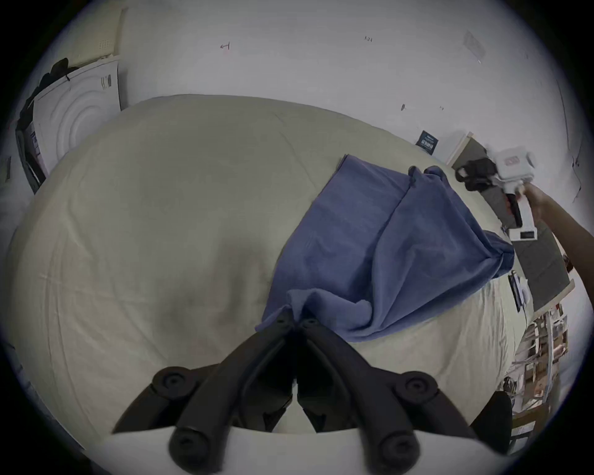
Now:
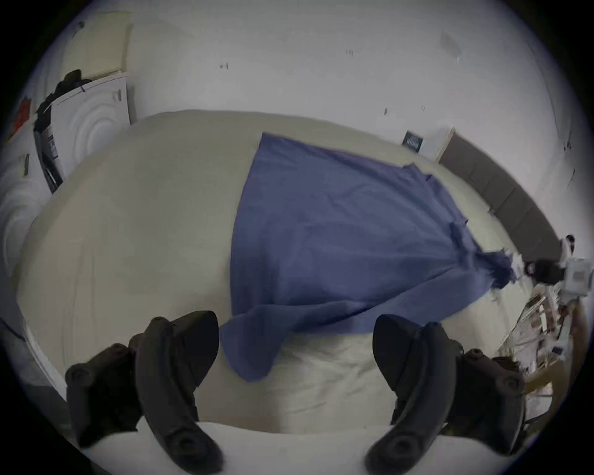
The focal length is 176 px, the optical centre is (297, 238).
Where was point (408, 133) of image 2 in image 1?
[424, 133]
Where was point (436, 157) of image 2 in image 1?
[450, 160]
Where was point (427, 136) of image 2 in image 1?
[442, 138]
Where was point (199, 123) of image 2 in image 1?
[190, 110]
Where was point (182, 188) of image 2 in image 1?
[149, 210]
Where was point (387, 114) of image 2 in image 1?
[403, 110]
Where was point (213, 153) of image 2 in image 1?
[197, 152]
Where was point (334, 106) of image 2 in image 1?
[347, 97]
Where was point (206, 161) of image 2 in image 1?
[186, 165]
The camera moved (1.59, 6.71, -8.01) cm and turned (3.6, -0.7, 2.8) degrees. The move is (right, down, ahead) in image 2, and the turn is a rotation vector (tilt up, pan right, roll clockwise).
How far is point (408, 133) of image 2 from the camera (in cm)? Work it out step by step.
Match in image 1: (424, 133)
Lens distortion: too large to triangulate
Estimated depth ≈ 92.1 cm
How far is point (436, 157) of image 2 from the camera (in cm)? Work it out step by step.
Match in image 1: (450, 160)
Lens distortion: too large to triangulate
Estimated depth ≈ 100.8 cm
